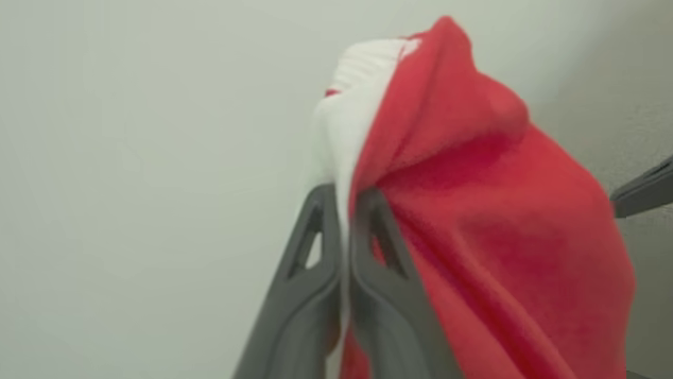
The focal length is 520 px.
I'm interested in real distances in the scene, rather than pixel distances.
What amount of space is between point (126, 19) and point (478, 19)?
2.111 feet

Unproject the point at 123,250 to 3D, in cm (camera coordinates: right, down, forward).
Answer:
(-27.9, 7.8, 69.8)

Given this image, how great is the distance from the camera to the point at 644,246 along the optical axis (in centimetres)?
51.7

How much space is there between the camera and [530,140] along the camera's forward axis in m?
0.126

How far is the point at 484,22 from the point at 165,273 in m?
0.729

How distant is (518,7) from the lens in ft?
3.362

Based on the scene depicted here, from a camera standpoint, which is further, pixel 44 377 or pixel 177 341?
pixel 177 341

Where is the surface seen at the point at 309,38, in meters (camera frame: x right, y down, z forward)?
(-0.043, -0.234, 0.784)

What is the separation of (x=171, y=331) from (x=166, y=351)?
29 millimetres

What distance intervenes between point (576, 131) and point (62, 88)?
631mm

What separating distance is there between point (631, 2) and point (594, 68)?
696mm

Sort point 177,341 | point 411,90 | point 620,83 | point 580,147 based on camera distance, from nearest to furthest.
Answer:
point 411,90 < point 580,147 < point 620,83 < point 177,341

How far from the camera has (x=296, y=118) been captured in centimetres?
78.4

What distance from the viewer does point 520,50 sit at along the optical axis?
1048 mm

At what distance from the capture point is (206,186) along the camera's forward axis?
0.743m

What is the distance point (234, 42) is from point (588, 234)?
0.669 m

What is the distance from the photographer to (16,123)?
1.987ft

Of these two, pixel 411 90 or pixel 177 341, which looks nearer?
pixel 411 90

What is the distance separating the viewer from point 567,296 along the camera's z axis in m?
0.129

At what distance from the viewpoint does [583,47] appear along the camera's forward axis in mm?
1150

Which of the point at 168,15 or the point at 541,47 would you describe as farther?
the point at 541,47

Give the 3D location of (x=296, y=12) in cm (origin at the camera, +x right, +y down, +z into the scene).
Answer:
(-6.1, -27.0, 76.5)

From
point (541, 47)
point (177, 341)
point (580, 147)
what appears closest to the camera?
point (580, 147)
